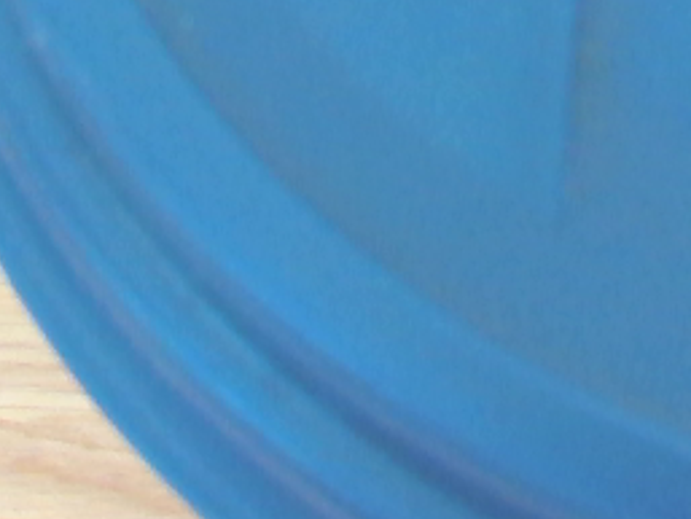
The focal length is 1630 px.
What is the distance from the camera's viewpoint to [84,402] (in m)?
0.295

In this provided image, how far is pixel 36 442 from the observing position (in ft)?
0.962

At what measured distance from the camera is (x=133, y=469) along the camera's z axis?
291 millimetres

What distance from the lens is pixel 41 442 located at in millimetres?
293
